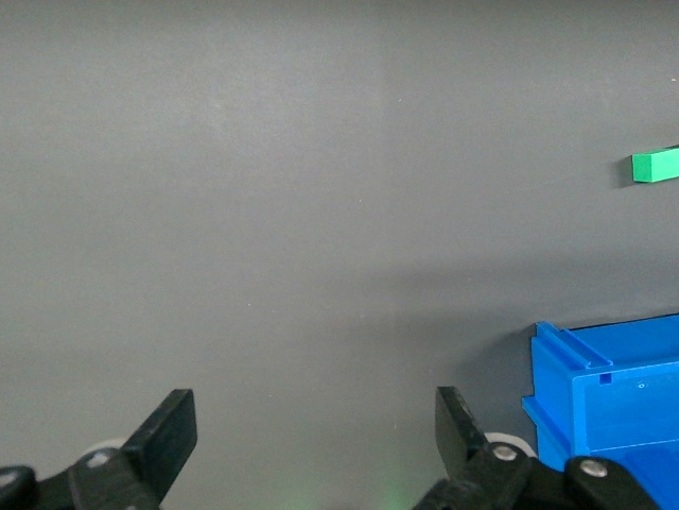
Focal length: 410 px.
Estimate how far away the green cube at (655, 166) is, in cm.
52.9
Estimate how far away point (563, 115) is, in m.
0.522
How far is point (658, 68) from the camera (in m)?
0.509
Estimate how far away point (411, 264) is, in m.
0.564
